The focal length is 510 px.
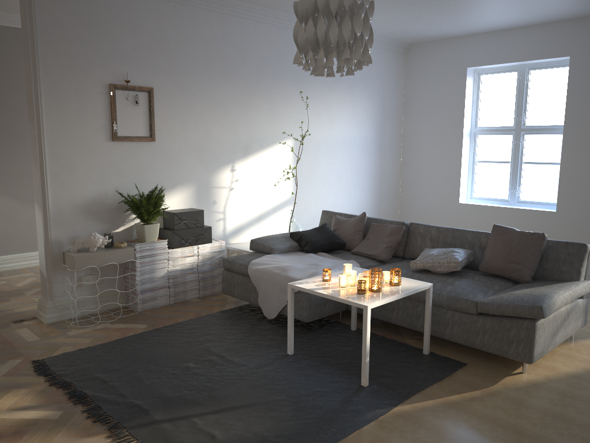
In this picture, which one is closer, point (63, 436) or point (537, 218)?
point (63, 436)

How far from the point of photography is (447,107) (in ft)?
21.9

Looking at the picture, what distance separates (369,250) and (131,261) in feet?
6.85

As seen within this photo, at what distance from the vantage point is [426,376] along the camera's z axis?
3174mm

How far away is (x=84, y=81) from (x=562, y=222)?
5.16 meters

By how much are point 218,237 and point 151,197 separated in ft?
3.32

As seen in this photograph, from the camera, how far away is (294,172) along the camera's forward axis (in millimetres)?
5839

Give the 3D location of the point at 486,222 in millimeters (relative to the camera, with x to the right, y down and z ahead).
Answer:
(2430, -84, 6481)

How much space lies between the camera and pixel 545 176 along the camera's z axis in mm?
6148

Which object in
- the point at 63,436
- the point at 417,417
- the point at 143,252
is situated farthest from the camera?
the point at 143,252

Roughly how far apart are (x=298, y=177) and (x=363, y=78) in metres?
1.68

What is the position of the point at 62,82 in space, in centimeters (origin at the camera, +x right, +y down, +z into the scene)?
(-181, -115, 398)

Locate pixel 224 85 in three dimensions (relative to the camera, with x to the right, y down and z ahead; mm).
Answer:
(-695, -1416, 5032)

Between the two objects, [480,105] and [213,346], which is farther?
[480,105]

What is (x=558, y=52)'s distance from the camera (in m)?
5.68

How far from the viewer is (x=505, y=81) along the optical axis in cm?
637

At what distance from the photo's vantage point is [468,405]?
2.84 meters

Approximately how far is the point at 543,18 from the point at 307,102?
2.68m

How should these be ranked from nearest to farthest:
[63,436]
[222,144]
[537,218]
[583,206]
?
[63,436] < [222,144] < [583,206] < [537,218]

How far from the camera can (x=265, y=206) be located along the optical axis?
5598 millimetres

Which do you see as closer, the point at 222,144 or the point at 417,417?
the point at 417,417

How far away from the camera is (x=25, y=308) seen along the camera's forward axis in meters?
4.46

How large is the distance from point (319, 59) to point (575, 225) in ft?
15.6
